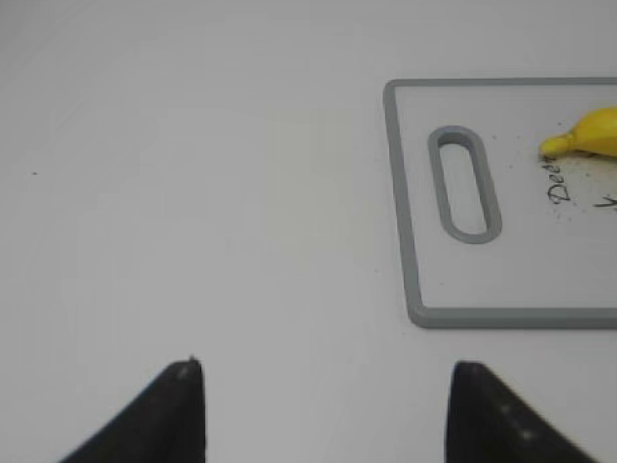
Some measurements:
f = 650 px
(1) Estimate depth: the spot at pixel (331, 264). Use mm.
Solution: 418 mm
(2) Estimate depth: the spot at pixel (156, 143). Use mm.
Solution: 491 mm
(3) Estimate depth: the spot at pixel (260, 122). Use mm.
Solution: 505 mm
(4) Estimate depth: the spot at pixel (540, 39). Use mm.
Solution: 565 mm
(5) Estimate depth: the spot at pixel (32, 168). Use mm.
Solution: 476 mm
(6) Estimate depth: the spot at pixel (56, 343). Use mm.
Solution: 385 mm
